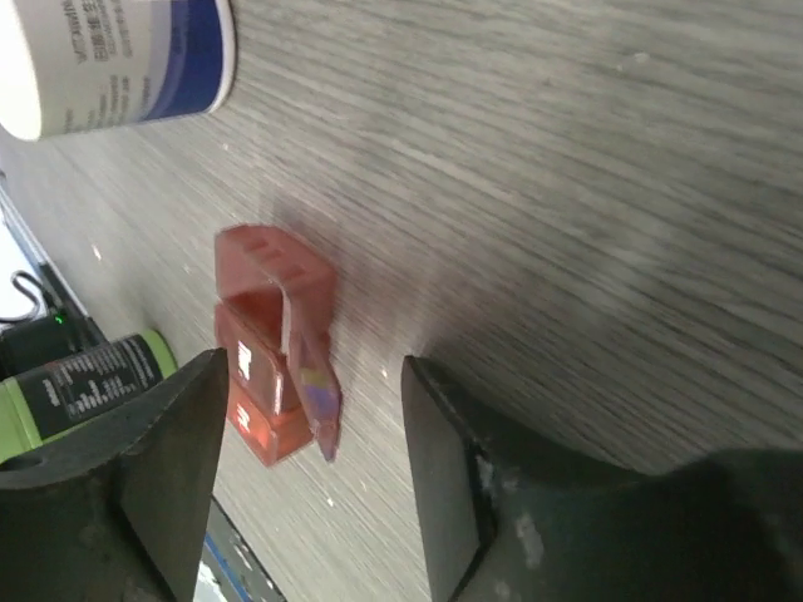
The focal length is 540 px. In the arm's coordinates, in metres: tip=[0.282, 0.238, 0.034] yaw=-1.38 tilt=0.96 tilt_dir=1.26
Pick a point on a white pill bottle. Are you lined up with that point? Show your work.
White pill bottle: at (58, 65)
Spot straight below the gripper: (374, 336)
Gap right in the image ≈ -0.062 m
Gap up in the image ≈ 0.074 m
Image right, in the arm's axes = (cos(yaw), sin(yaw)) = (cos(-1.38), sin(-1.38)) = (0.190, -0.982)
Image up, in the arm's axes = (-sin(yaw), cos(yaw)) = (0.982, 0.190)
Move = gap right × image right + gap up × image up = -0.062 × (0.190, -0.982) + 0.074 × (0.982, 0.190) = (0.061, 0.075) m
Goal = tip + move = (0.282, 0.238) + (0.061, 0.075) = (0.343, 0.313) m
Distance to move = √(0.061² + 0.075²) = 0.097 m
Lined up (within 0.02 m)? 0.097 ≥ 0.02, so no
